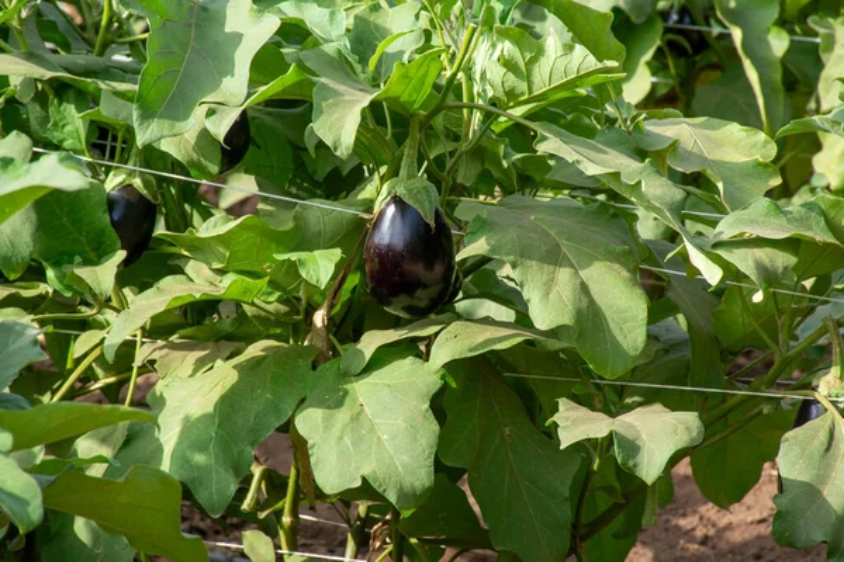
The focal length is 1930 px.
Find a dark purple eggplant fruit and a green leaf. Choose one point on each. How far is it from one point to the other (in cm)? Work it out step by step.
Dark purple eggplant fruit: pixel (408, 260), depth ≈ 197.1 cm
Green leaf: pixel (570, 273), depth ≈ 198.1 cm
Offset across the image ≈ 16.7 cm
Depth offset = 198.1 − 197.1 = 1.0 cm
Distance = √(offset across the image² + depth offset²) = √(16.7² + 1.0²) = 16.7 cm
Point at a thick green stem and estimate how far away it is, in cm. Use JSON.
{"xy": [291, 512], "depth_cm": 228.6}
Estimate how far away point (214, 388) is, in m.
2.063
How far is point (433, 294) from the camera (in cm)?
200.1
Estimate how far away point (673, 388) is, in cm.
218.7
